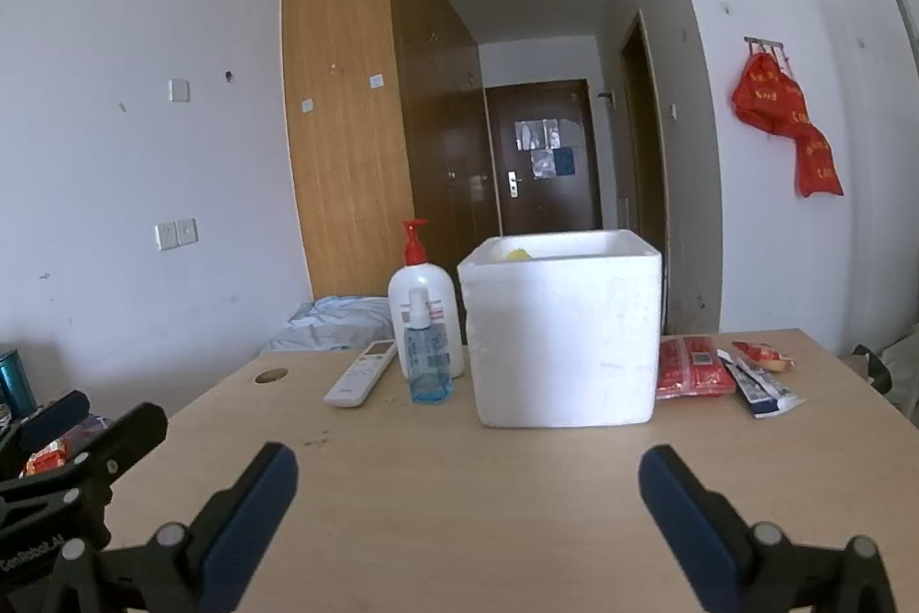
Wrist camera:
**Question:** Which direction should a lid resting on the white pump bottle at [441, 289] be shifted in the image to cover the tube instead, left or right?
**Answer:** Right

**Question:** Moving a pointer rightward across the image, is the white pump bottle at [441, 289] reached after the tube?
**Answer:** No

